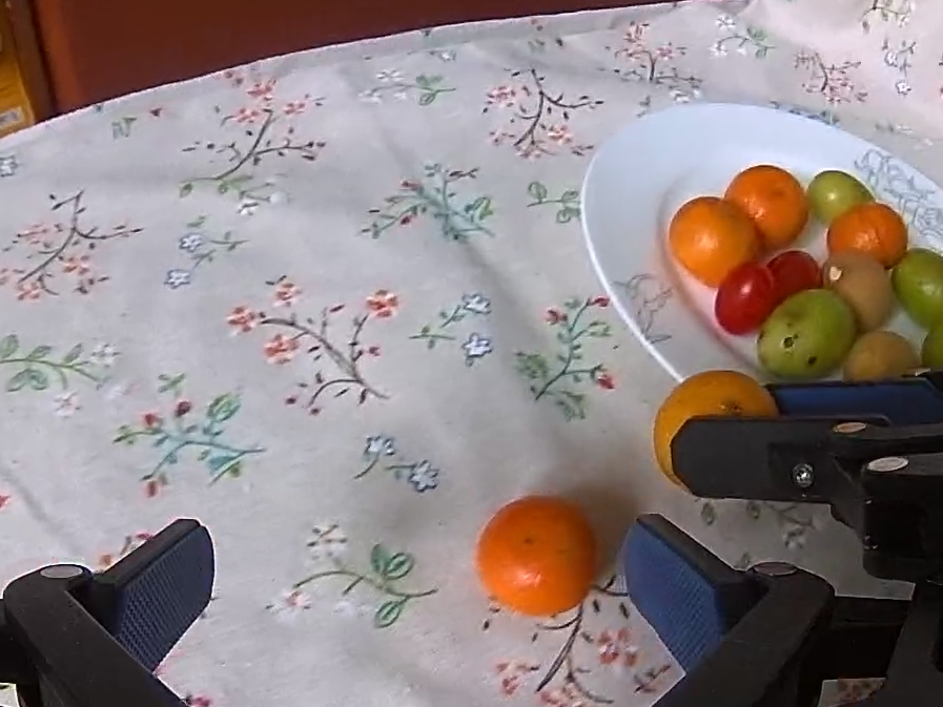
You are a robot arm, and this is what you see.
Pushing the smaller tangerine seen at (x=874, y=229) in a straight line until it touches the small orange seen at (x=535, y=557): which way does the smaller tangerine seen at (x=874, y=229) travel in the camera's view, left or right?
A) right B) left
B) left
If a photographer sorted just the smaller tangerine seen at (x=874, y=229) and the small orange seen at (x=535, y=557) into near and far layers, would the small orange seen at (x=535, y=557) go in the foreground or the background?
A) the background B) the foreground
B) the foreground
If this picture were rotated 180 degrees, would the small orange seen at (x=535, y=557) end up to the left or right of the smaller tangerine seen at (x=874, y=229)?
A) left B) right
B) right
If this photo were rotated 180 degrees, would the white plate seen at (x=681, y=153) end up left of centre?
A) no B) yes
B) yes
